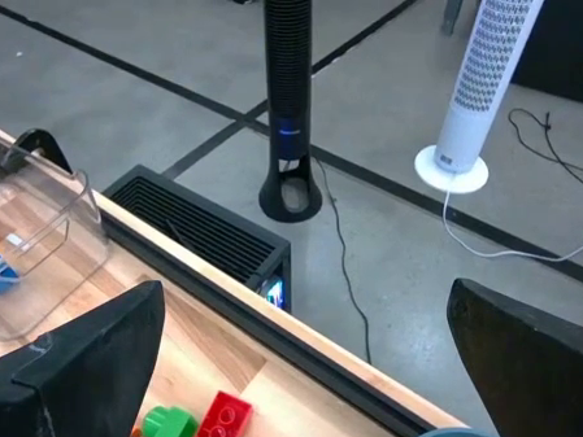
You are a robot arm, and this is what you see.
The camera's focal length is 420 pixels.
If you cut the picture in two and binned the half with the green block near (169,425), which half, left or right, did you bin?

left

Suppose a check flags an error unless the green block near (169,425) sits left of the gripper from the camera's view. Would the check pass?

yes

